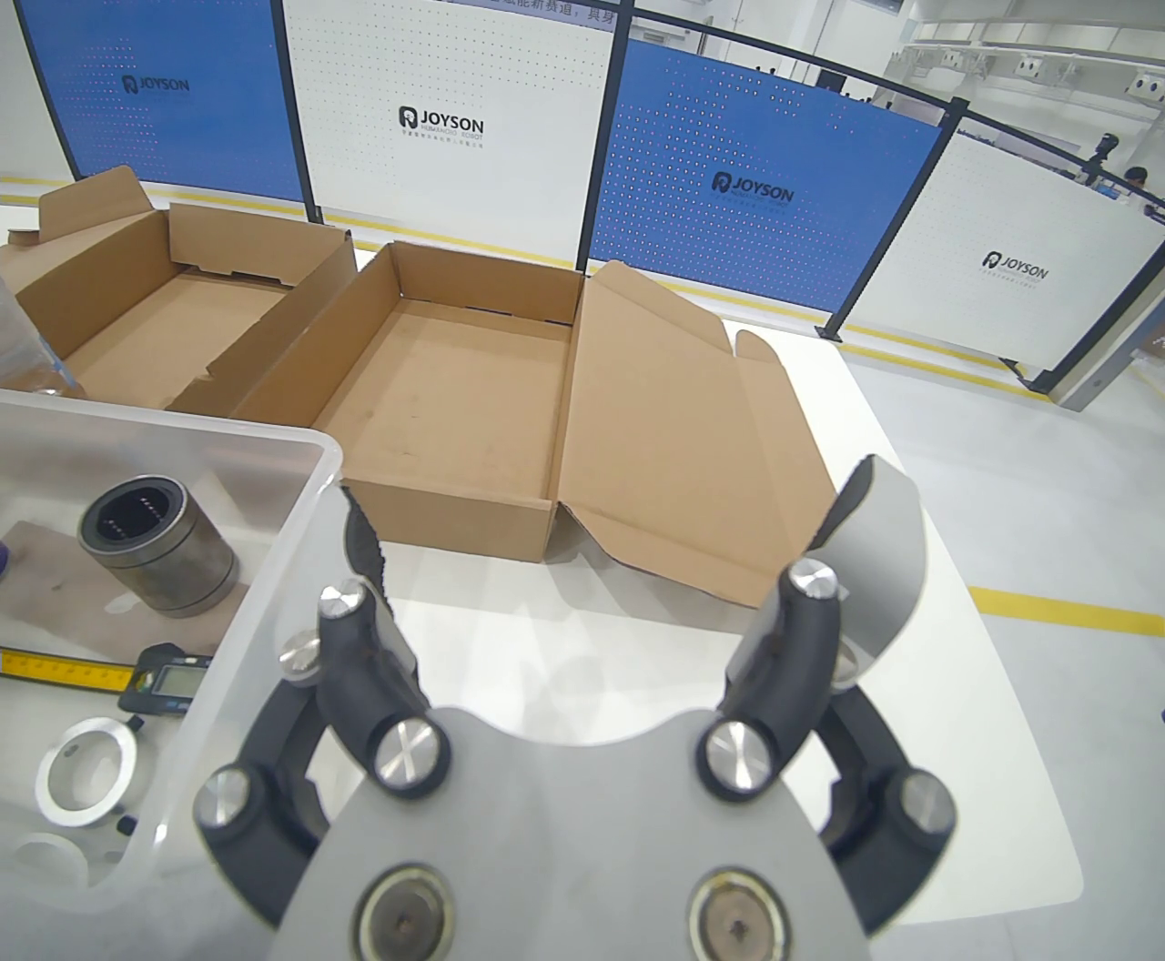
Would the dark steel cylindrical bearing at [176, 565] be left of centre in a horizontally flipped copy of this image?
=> no
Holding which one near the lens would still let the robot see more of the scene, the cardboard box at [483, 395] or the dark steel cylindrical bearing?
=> the dark steel cylindrical bearing
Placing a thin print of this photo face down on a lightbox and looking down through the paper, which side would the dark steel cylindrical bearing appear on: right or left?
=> right
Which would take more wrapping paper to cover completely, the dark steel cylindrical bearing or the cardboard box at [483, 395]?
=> the cardboard box
